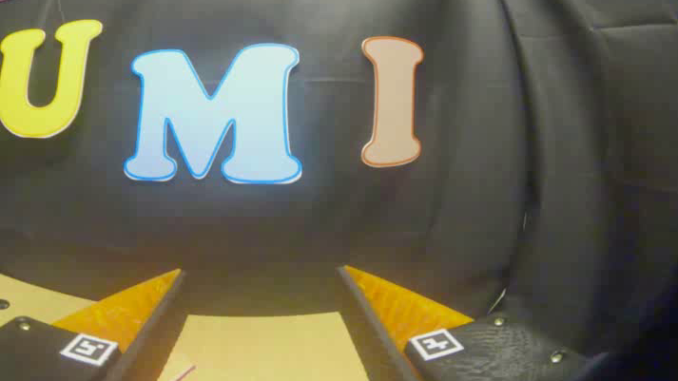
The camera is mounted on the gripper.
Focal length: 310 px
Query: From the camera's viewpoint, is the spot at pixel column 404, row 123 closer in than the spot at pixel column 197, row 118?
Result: no
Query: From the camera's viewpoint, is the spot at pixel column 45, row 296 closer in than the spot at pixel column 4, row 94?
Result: no
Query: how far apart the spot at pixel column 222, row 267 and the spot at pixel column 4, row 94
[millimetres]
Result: around 738 mm
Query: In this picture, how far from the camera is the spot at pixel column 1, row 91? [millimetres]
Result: around 350 mm
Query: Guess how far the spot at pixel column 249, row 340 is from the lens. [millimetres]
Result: around 568 mm
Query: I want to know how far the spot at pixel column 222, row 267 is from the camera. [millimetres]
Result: around 616 mm
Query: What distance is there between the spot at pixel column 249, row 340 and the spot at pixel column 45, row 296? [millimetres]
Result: around 530 mm
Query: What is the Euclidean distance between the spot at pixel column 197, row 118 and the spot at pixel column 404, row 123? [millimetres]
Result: around 463 mm
